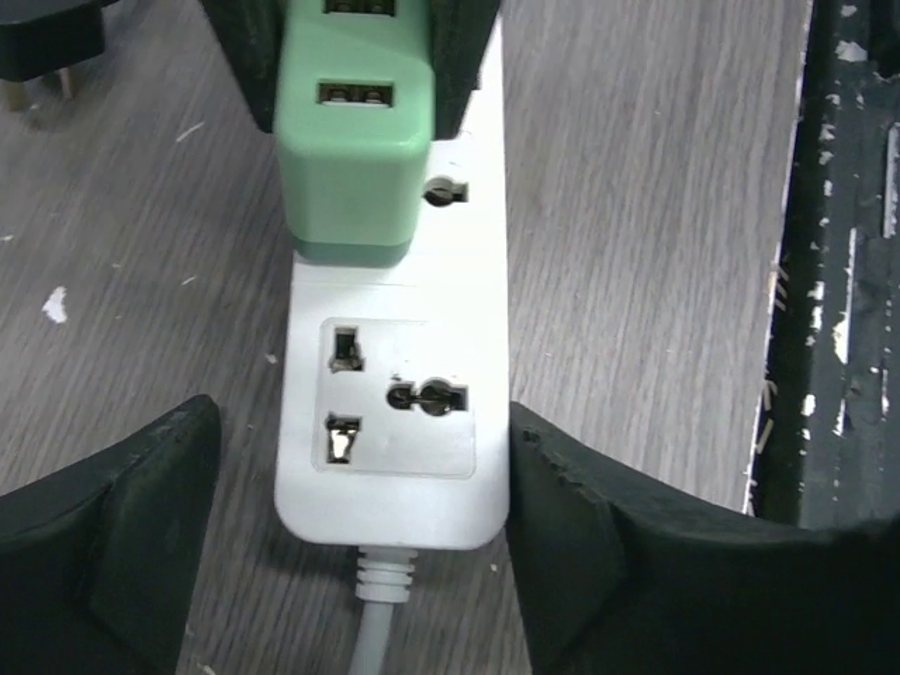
[request] Is the black plug at pixel (28, 38) beyond where the jaws end up after a 4.3 centimetres advance along their pointing direction?
[reply] Yes
[request] gripper has to go right for the black plug at pixel (28, 38)?
[reply] No
[request] Between the green plug at pixel (355, 106) and the white power strip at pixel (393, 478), which lies closer to the gripper fingers?
[reply] It would be the white power strip.
